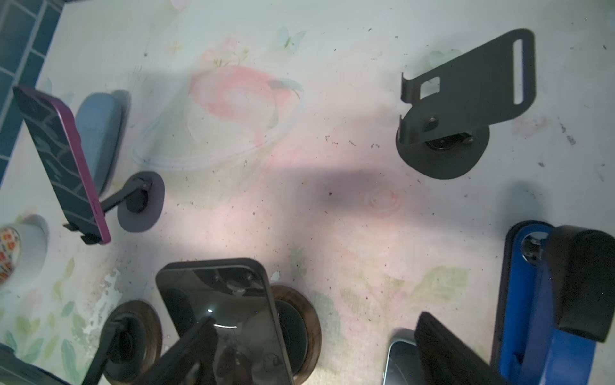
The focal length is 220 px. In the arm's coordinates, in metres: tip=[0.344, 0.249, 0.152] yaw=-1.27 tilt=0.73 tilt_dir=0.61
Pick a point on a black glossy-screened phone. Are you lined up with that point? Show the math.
Black glossy-screened phone: pixel (221, 289)
Spot straight below the gripper: (345, 283)
Offset right in the image ≈ -0.060 m
Offset up in the image ≈ 0.009 m (as if seen from straight overhead; perspective puts the point's pixel below the landing spot)
Image right, in the arm's axes = (cos(yaw), sin(yaw)) = (cos(-1.27), sin(-1.27)) = (0.296, -0.955)
Image up, in the arm's axes = (-sin(yaw), cos(yaw)) = (0.955, 0.296)
Move = offset right * image right + offset up * image up = -0.060 * (0.296, -0.955) + 0.009 * (0.955, 0.296) = (-0.009, 0.060) m
Goal = tip + move = (0.344, 0.249) + (-0.009, 0.060) = (0.335, 0.309) m
Length of the move = sqrt((-0.009)^2 + 0.060^2) = 0.061 m
Lined up (within 0.02 m)? 0.061 >= 0.02, so no
